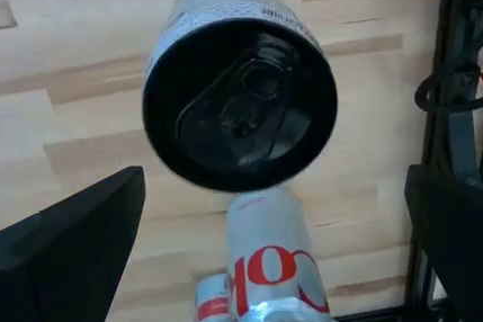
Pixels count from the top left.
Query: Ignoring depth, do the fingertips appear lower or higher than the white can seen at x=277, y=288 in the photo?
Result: higher
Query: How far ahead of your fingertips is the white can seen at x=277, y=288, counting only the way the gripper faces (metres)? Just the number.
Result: 0.082
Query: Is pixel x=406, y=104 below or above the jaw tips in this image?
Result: above
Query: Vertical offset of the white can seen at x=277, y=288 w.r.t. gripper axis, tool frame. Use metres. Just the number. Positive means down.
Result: 0.119
